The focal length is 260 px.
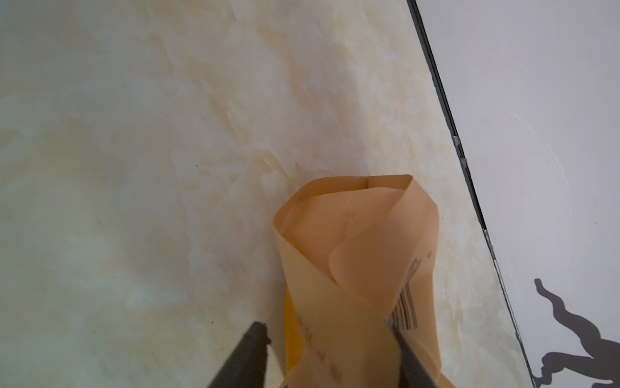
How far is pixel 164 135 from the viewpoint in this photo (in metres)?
0.128

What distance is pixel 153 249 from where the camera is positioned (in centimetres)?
12.2

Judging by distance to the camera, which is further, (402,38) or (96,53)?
(402,38)

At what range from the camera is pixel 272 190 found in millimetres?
157

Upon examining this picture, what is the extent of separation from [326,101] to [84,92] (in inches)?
5.17

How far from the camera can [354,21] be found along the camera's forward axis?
0.207 metres

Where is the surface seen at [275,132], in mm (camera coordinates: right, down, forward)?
(-21, -36, 161)

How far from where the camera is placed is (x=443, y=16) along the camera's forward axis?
26.6 centimetres

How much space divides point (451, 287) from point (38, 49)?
32.5cm

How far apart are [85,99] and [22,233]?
0.054m

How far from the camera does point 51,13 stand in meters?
0.109

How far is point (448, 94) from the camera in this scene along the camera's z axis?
0.299 meters

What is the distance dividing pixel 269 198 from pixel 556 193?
1.023 feet

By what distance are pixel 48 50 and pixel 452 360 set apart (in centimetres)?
34.9

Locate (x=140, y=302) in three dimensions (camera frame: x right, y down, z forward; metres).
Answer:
(-0.075, 0.045, 0.119)

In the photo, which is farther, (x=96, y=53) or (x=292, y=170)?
(x=292, y=170)

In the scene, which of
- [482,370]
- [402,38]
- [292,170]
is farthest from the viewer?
[482,370]

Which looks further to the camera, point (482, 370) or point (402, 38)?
point (482, 370)

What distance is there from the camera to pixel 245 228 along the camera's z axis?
147 millimetres

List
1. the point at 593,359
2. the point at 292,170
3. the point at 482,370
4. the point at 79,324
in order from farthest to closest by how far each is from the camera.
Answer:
the point at 593,359, the point at 482,370, the point at 292,170, the point at 79,324

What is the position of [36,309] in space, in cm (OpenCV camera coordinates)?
(-10.2, 4.0, 10.2)

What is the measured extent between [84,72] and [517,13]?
1.065 ft

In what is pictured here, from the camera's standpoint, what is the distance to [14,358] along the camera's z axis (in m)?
0.098
